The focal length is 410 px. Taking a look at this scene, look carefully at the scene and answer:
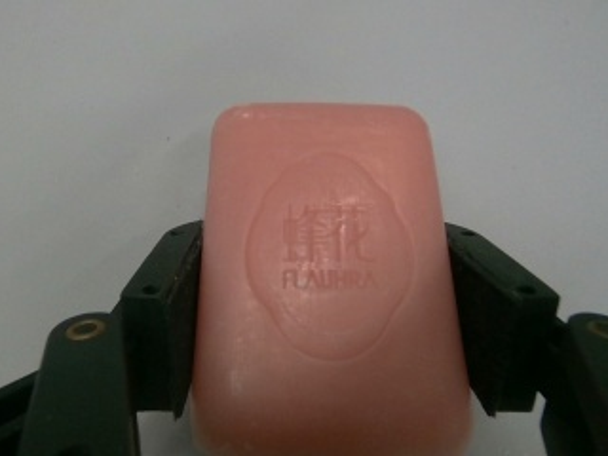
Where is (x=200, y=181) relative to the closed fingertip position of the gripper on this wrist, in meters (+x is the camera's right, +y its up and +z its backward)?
(-0.031, 0.021, -0.005)

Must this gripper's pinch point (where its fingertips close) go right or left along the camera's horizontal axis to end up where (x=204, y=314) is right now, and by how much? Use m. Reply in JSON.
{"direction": "left", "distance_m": 0.020}

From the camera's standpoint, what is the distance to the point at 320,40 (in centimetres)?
14.1

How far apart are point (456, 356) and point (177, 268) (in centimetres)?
5.5

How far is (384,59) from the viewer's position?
0.458 feet

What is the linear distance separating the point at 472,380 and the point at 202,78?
0.374 feet

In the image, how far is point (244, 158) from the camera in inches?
3.34

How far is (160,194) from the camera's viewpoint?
116 mm

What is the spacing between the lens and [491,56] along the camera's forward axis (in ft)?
0.469

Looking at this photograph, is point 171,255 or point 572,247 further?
point 572,247

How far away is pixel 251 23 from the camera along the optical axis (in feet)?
0.468

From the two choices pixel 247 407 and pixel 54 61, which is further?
pixel 54 61

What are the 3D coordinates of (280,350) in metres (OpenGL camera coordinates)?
(-0.004, -0.022, -0.073)

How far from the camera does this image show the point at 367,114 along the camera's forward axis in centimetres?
9.1

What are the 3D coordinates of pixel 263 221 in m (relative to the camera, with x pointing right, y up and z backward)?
(-0.008, 0.001, -0.080)

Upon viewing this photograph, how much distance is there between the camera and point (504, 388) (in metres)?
0.073

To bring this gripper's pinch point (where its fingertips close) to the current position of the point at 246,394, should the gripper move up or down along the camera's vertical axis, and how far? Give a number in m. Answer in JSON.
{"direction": "down", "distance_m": 0.021}

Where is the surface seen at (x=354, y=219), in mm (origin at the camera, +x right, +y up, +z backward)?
(10, 2, -81)

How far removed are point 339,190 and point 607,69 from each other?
0.120m

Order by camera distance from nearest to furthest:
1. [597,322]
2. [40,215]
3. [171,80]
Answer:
[597,322] < [40,215] < [171,80]

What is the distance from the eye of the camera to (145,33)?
5.45 inches

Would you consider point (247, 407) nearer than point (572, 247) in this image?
Yes

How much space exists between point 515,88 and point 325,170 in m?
0.090

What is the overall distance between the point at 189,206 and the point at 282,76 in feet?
0.176

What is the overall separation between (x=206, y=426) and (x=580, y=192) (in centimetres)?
12.0

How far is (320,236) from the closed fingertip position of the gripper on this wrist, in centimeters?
3.5

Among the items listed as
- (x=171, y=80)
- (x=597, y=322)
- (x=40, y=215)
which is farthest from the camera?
(x=171, y=80)
